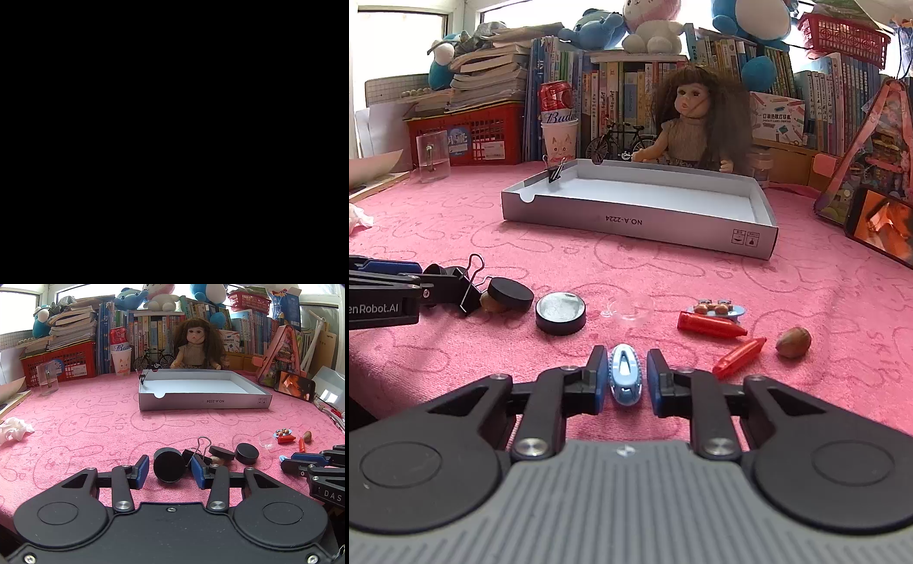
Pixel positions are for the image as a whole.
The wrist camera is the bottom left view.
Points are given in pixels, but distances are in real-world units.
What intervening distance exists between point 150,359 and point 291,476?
606 mm

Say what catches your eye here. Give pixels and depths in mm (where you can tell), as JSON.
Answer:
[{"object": "glass mug", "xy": [47, 378]}, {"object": "shallow grey box", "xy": [204, 401], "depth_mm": 308}, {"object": "crumpled tissue", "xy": [15, 430]}, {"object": "black round disc", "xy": [169, 467], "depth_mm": 153}, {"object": "black binder clip", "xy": [199, 449]}]

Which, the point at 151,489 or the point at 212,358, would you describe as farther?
the point at 212,358

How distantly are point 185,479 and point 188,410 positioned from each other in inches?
6.57

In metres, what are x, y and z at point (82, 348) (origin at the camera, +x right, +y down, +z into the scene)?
(-0.342, -0.277, 0.505)

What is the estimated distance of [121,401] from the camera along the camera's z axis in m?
0.348

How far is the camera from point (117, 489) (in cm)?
7.2

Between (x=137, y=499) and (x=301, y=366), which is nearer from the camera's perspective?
(x=137, y=499)

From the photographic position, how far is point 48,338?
0.423m

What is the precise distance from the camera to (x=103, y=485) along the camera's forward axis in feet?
0.296

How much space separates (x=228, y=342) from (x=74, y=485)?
2.365ft

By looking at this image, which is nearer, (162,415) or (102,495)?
(102,495)

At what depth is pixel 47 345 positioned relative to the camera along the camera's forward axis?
0.460 metres

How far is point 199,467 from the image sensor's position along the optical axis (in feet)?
0.369

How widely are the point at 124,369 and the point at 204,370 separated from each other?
11.20 inches

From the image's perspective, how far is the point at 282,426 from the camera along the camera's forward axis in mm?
271

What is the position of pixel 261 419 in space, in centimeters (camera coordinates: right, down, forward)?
(18.5, -0.2, 29.3)

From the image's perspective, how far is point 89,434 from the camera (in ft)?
0.763
